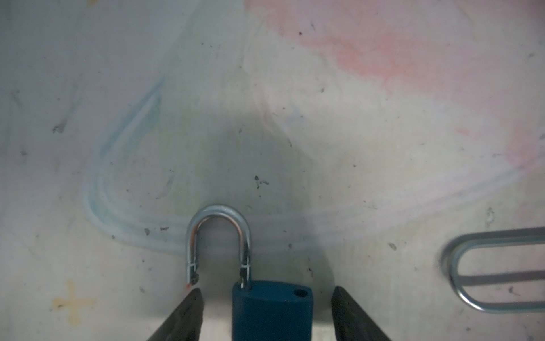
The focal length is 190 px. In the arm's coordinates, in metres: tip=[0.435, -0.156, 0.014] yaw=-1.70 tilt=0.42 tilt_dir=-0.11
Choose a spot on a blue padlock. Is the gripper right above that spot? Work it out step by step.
Blue padlock: at (271, 309)
Going straight down, the gripper lands at: (263, 297)
Gap right in the image ≈ 0.003 m
Gap up in the image ≈ -0.001 m
Image right, in the arm's axes = (cos(yaw), sin(yaw)) = (cos(-1.70), sin(-1.70)) = (-0.129, -0.992)
Image up, in the arm's axes = (-sin(yaw), cos(yaw)) = (0.992, -0.129)
Move = gap right × image right + gap up × image up = 0.003 × (-0.129, -0.992) + (-0.001) × (0.992, -0.129) = (-0.001, -0.003) m
Target = tip + move = (0.435, -0.156) + (-0.001, -0.003) = (0.434, -0.159) m
Distance to move = √((-0.001)² + (-0.003)²) = 0.003 m
Lined up (within 0.02 m)? 0.003 < 0.02, so yes
